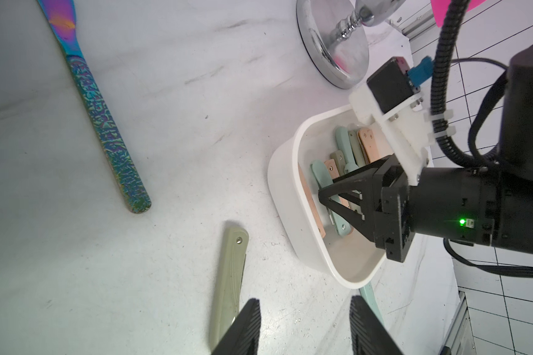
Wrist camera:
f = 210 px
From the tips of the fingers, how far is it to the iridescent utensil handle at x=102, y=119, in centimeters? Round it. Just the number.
17

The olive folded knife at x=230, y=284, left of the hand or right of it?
left

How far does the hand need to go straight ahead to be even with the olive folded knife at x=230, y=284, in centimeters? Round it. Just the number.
6

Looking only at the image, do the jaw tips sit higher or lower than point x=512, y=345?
higher

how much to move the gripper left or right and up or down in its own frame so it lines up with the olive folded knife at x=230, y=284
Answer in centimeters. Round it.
left by 6 and down by 6

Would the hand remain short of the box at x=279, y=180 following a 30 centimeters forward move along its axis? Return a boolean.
false

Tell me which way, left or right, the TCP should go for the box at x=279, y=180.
left

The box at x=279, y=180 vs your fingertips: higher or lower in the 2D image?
higher

